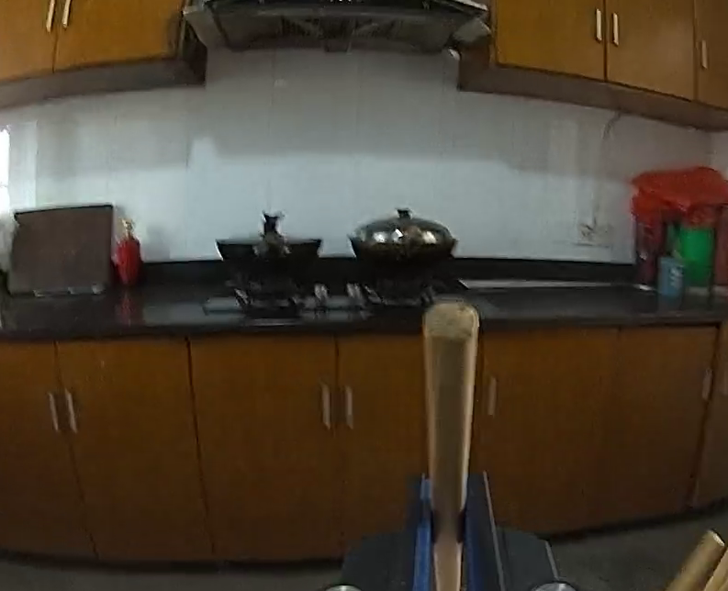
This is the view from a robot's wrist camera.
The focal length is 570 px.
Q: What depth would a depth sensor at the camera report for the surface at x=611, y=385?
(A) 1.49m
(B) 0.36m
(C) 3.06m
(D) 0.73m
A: (A)
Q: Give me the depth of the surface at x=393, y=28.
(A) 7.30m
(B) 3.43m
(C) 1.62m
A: (C)
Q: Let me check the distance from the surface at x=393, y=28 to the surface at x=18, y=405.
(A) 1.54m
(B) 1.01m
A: (A)
